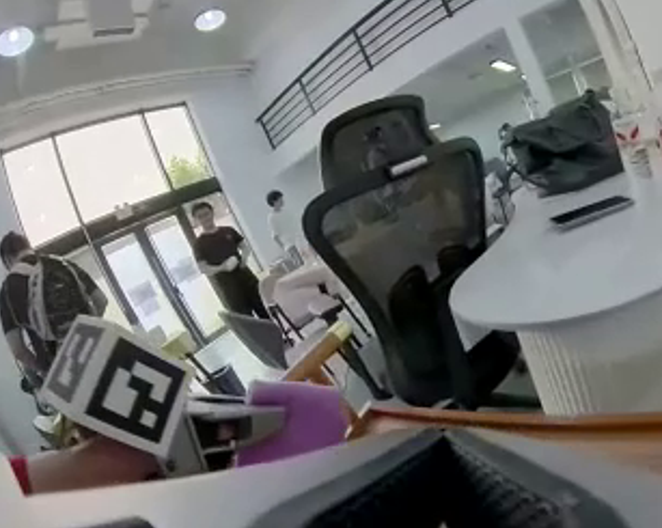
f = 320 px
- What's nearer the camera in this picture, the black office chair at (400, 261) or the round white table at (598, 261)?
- the round white table
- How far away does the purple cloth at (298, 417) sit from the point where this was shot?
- 324 mm
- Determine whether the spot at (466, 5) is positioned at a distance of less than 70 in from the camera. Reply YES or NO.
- NO
